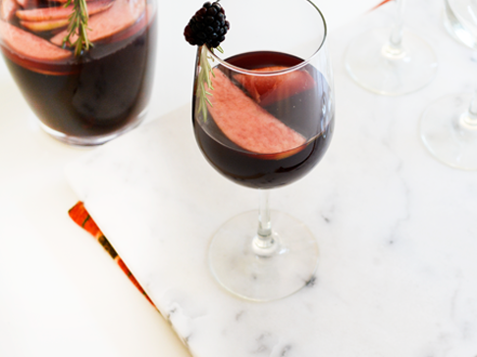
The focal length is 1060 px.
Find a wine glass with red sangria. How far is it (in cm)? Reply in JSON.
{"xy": [263, 130], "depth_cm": 56.6}
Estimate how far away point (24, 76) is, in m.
0.675
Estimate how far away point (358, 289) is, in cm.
66.2
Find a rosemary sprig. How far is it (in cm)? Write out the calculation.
Location: (204, 79)
Edges: (203, 121), (207, 46)
Apparent size = √((207 - 203)² + (121 - 46)²) = 75 px
Actual size ≈ 4.0 cm
Depth = focal length · actual size / apparent size = 1060 · 4.0 / 75 = 56.5 cm
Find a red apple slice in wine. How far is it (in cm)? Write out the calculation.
Location: (250, 122)
Edges: (209, 90), (291, 154)
Apparent size = √((291 - 209)² + (154 - 90)²) = 104 px
Actual size ≈ 5.6 cm
Depth = focal length · actual size / apparent size = 1060 · 5.6 / 104 = 57.1 cm
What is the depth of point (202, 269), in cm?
67.1
